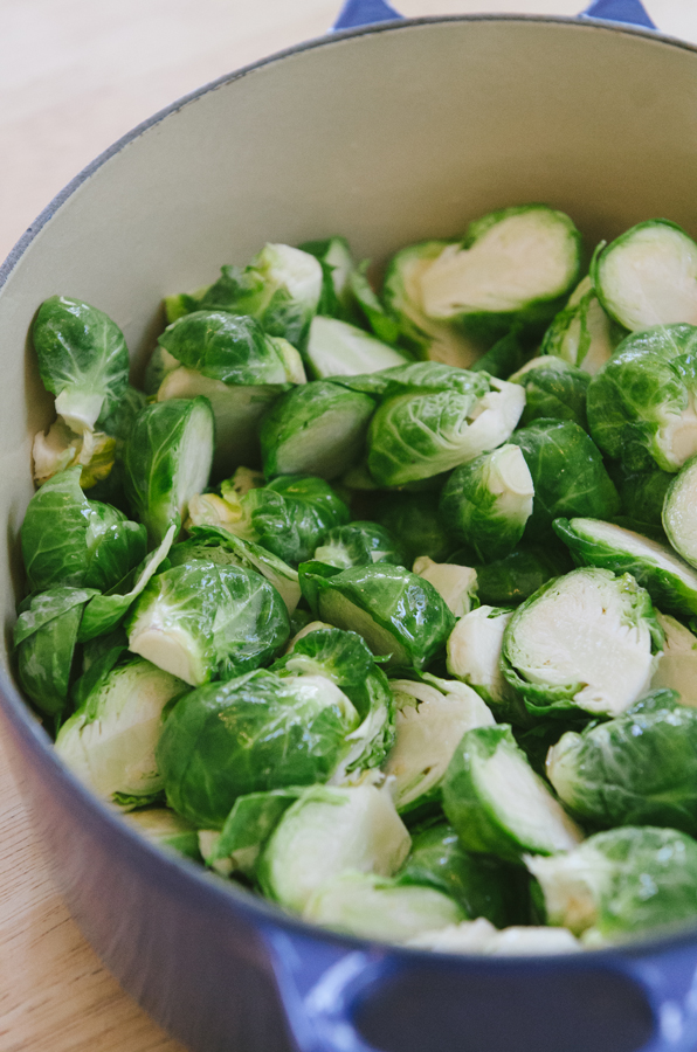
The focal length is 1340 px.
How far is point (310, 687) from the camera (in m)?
0.293
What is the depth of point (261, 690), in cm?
29.1
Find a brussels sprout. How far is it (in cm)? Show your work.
Location: (496, 940)
Edge pixels: (411, 939), (578, 942)
Size in the image = sqrt((578 - 411)^2 + (942 - 939)^2) = 167 px
Real size ≈ 3.0 cm
Distance from the camera = focal length * real size / size in the image = 1340 * 3.0 / 167 = 24.1 cm
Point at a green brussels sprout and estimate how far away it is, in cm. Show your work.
Location: (250, 741)
Edge pixels: (164, 776), (351, 704)
Size in the image = sqrt((351 - 164)^2 + (776 - 704)^2) = 200 px
Real size ≈ 4.2 cm
Distance from the camera = focal length * real size / size in the image = 1340 * 4.2 / 200 = 28.1 cm
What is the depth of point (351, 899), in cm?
25.7
